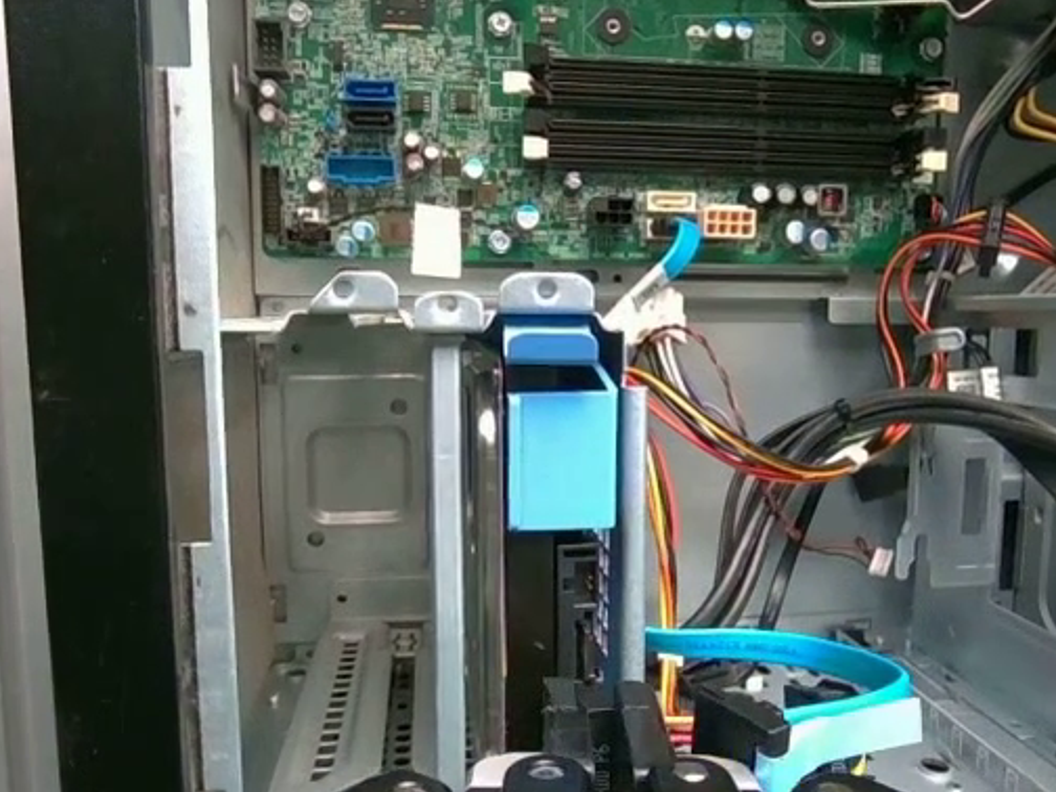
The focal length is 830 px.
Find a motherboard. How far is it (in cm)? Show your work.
Pixel: (560, 74)
Endpoints: (254, 81), (939, 81)
Apparent span = 939 - 254 = 685 px
Physical span ~ 23.8 cm
Distance = focal length * physical span / apparent span = 830 * 23.8 / 685 = 28.8 cm
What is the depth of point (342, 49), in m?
0.273
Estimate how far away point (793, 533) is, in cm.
32.8
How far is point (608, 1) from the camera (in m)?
0.286
